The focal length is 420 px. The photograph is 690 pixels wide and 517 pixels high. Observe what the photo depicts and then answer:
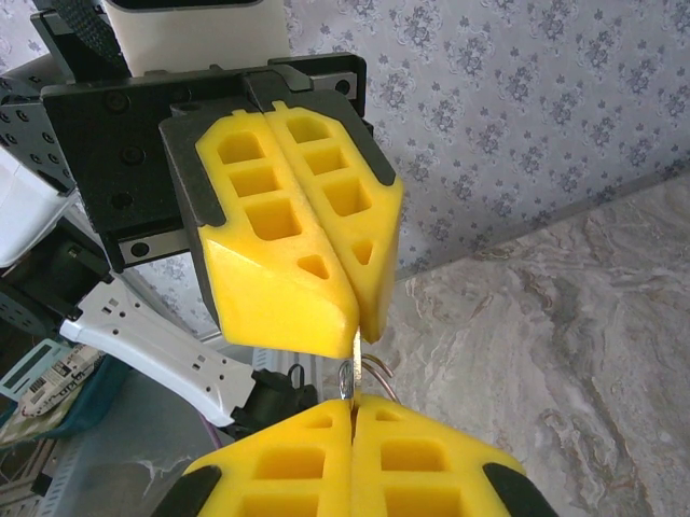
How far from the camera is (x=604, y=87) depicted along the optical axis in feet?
2.056

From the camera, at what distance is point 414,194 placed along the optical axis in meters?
0.705

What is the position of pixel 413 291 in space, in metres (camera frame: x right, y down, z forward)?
(0.112, 0.054, 0.707)

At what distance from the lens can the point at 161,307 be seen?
2.596 ft

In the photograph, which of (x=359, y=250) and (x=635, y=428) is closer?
(x=359, y=250)

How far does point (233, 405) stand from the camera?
0.450 meters

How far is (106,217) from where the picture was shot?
0.128 meters

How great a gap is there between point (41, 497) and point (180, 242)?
794 mm

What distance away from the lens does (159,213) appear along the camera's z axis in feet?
0.446

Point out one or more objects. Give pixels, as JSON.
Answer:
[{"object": "keyring", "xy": [372, 372]}]

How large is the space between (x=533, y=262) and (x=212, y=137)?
63.5 cm

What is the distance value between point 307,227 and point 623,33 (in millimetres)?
704

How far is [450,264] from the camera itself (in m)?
0.722

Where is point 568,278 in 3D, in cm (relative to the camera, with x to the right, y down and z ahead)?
(31.9, 2.8, 60.0)

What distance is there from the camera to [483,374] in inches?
21.33

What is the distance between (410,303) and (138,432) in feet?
1.658

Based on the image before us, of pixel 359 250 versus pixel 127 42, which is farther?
pixel 127 42

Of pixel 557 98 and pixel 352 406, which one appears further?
pixel 557 98
